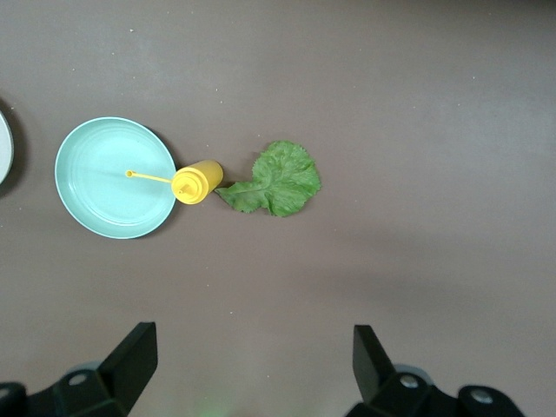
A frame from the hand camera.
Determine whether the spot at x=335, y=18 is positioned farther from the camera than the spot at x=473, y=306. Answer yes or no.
no
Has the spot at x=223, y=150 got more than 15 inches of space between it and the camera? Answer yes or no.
yes
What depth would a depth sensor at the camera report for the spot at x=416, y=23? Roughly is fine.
~20 inches
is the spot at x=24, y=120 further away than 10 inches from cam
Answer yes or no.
yes
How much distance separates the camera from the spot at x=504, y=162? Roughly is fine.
~22 inches
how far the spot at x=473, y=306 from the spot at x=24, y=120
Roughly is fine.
~33 inches
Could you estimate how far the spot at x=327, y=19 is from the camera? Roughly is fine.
~20 inches
